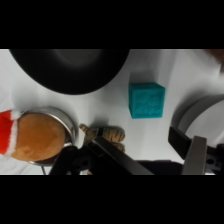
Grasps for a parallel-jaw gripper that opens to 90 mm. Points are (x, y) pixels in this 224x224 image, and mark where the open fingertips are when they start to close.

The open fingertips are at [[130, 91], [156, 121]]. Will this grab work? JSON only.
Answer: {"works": false, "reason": "finger_hits_object"}

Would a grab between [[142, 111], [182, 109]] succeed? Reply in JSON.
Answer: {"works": false, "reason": "finger_hits_object"}

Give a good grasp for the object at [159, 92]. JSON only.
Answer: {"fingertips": [[123, 98], [165, 98]]}

